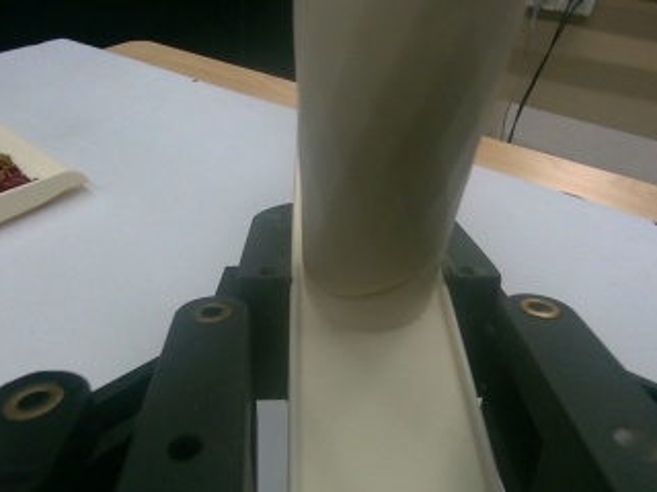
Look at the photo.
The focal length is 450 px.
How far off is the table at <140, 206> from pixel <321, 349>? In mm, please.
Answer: 224 mm.
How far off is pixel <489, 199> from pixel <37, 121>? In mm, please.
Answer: 344 mm.
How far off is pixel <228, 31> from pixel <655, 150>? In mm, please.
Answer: 1234 mm.
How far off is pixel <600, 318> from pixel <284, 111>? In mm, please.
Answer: 283 mm.
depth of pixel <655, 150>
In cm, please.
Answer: 124.0 cm.
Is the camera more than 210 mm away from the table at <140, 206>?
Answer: Yes.
